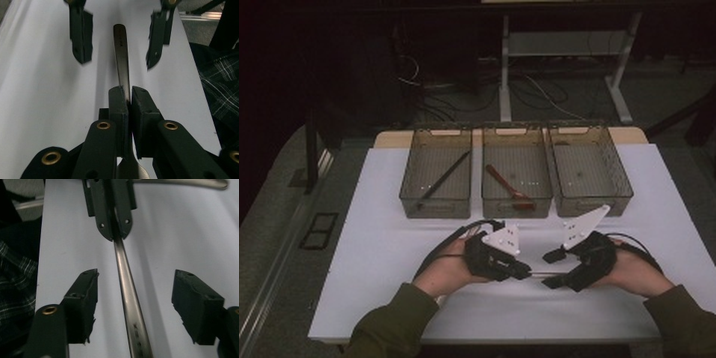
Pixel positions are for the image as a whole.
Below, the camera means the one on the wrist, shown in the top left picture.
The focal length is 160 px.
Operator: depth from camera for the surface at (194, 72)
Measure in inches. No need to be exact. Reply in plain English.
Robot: The distance from the camera to the surface at (194, 72) is 8 in.
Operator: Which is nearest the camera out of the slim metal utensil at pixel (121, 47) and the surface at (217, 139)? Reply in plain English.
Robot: Comparing the slim metal utensil at pixel (121, 47) and the surface at (217, 139), the smaller distance from the camera belongs to the slim metal utensil at pixel (121, 47).
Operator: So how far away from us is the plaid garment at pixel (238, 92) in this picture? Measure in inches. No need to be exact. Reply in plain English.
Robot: The camera sees the plaid garment at pixel (238, 92) at a depth of 9 in.
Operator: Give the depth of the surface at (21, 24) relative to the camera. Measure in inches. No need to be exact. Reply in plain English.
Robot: In this image, the depth of the surface at (21, 24) is roughly 9 in.
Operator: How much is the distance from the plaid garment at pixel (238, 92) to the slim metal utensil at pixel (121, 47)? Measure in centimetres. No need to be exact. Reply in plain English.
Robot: Measured in 3D, the distance from the plaid garment at pixel (238, 92) to the slim metal utensil at pixel (121, 47) is 21 cm.
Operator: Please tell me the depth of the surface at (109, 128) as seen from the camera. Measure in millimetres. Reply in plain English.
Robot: The distance from the camera to the surface at (109, 128) is 69 mm.
